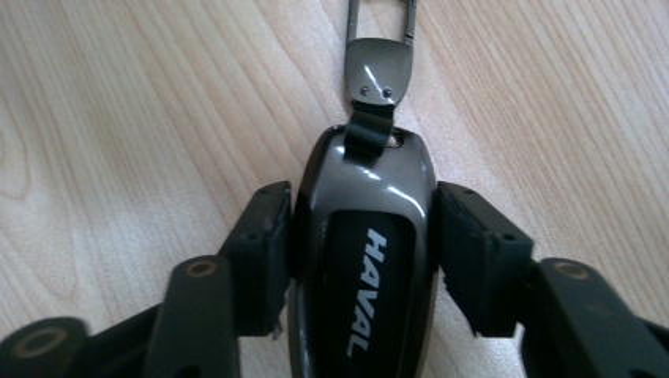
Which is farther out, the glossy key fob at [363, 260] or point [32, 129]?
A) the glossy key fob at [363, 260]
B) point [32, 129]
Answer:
B) point [32, 129]
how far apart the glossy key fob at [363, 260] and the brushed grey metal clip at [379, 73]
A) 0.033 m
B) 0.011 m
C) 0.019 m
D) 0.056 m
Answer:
D) 0.056 m
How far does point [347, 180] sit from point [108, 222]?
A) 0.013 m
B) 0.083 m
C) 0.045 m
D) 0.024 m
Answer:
B) 0.083 m
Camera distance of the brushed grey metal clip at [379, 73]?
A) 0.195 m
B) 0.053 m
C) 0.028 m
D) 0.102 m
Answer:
D) 0.102 m
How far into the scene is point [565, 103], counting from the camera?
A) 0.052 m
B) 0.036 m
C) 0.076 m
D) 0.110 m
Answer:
D) 0.110 m
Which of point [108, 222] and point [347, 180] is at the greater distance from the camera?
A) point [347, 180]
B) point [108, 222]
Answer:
B) point [108, 222]
